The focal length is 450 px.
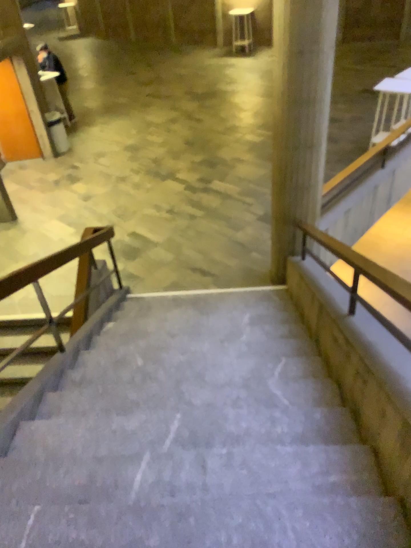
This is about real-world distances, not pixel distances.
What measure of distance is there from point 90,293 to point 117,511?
3.09 m

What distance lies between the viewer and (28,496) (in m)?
2.05

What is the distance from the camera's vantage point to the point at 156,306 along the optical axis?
4902mm

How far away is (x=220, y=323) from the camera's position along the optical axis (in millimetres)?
4223

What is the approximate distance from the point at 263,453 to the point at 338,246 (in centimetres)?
146

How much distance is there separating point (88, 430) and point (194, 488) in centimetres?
81

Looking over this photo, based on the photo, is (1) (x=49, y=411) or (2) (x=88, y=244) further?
(2) (x=88, y=244)

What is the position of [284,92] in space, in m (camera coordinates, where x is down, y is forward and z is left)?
(-1.59, 4.07, -0.72)

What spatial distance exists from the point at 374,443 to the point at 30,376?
7.09 ft

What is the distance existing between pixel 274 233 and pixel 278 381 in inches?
87.9

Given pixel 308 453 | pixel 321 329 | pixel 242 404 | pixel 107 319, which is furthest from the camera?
pixel 107 319

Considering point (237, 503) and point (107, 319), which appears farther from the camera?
point (107, 319)

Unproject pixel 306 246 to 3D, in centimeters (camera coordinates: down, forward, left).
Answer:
(-22, 452, -102)

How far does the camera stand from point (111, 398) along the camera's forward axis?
293cm

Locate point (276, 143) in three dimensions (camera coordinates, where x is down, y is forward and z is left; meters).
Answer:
(-1.22, 4.43, -0.70)

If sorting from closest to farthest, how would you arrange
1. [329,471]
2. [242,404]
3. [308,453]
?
1. [329,471]
2. [308,453]
3. [242,404]

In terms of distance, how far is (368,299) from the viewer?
252cm

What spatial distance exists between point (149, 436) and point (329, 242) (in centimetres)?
175

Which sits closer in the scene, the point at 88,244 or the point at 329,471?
the point at 329,471

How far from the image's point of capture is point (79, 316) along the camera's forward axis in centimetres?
384

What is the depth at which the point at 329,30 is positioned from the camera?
12.2ft

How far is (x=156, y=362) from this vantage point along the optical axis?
11.3 ft

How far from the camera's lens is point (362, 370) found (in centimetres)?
225
